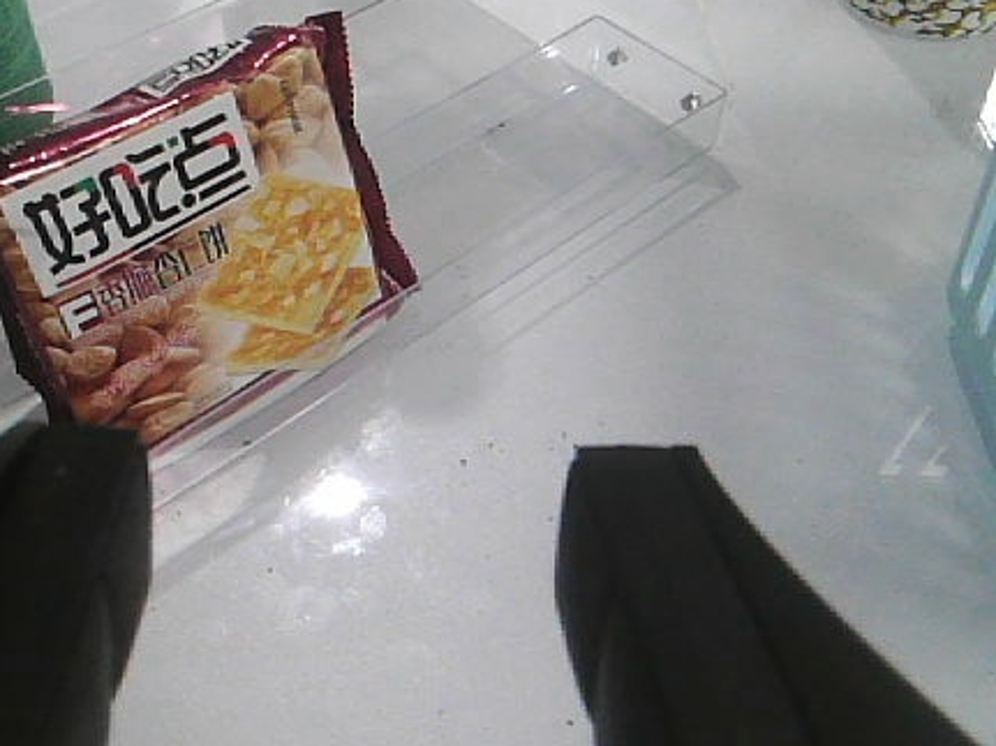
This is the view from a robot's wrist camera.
Question: Does the dark red snack wrapper at pixel (186, 245) fit in 0.2 m of space side to side? (Y/N)
Answer: Y

Question: what is distance of the dark red snack wrapper at pixel (186, 245) to the camera
Answer in a sentence.
Answer: From the viewpoint of this photo, the dark red snack wrapper at pixel (186, 245) is 0.357 m away.

